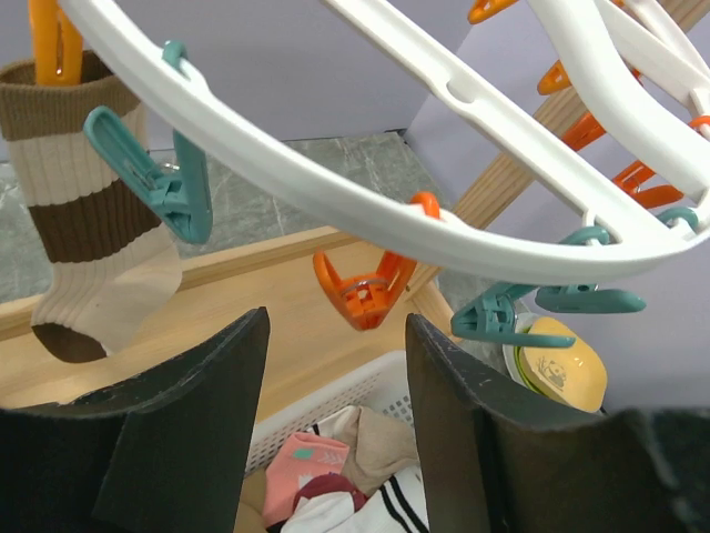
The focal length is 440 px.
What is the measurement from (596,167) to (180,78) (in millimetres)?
726

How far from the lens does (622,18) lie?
23.2cm

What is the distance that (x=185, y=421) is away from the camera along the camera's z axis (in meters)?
0.079

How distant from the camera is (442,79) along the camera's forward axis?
149 millimetres

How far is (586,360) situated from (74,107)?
2.439ft

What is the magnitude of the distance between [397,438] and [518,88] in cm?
60.7

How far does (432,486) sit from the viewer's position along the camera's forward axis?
0.326 ft

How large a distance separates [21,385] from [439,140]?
2.596 ft

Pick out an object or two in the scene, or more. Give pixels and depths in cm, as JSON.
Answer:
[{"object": "teal peg", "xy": [150, 178], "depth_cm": 16.2}, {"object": "orange peg", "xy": [366, 294], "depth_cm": 14.4}, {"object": "brown-and-cream striped sock", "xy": [89, 222], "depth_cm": 24.7}]

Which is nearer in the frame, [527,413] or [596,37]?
[527,413]

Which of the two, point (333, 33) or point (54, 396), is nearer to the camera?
point (54, 396)

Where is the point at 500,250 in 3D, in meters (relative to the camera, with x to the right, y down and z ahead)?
(0.041, -0.005, 0.120)

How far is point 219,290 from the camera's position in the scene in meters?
0.564

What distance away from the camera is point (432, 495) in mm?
99

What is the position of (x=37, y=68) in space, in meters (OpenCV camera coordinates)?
(-0.138, -0.087, 0.187)

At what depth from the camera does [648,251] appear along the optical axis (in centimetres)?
13.5

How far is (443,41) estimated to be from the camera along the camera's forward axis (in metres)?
0.772

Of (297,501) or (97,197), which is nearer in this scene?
(97,197)
